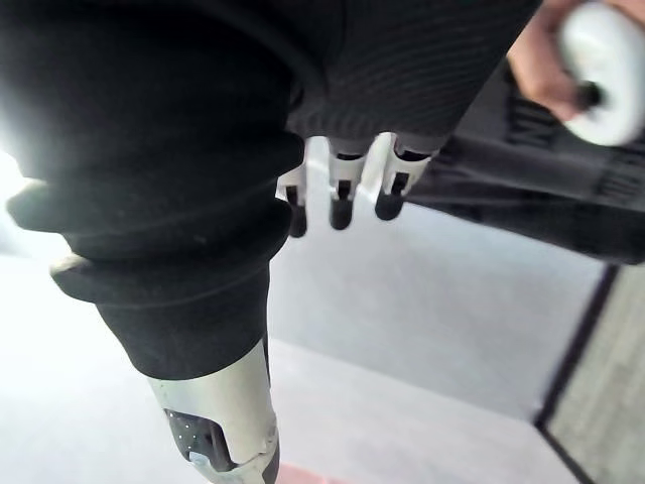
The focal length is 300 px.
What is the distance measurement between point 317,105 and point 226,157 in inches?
1.23

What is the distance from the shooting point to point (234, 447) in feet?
0.29

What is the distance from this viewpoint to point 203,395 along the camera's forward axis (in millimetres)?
78

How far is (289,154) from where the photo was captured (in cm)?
6.0

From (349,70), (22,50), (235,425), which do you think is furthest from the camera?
(235,425)

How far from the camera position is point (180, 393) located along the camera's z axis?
0.08 metres

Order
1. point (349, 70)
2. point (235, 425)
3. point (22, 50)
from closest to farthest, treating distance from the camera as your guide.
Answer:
point (22, 50) < point (349, 70) < point (235, 425)

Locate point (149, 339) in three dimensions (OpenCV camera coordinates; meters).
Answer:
(-0.038, 0.020, 0.069)

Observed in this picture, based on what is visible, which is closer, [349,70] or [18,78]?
[18,78]

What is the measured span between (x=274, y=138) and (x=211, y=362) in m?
0.06

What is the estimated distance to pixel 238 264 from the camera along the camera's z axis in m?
0.06

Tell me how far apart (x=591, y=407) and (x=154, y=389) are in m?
1.31

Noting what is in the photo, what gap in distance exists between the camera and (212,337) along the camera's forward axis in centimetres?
7.2

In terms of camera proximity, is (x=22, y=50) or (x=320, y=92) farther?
(x=320, y=92)

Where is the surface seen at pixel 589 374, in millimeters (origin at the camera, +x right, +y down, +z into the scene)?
(870, 391, 959)

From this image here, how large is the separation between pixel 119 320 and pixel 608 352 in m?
1.29

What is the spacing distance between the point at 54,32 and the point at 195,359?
6.5 centimetres

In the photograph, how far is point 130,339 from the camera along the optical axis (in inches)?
2.78

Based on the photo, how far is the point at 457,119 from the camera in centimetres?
8.2

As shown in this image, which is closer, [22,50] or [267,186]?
[22,50]

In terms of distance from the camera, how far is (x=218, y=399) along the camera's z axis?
0.08 metres

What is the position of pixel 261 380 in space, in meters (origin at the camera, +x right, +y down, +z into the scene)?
(-0.016, 0.038, 0.089)

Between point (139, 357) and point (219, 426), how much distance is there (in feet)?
0.10
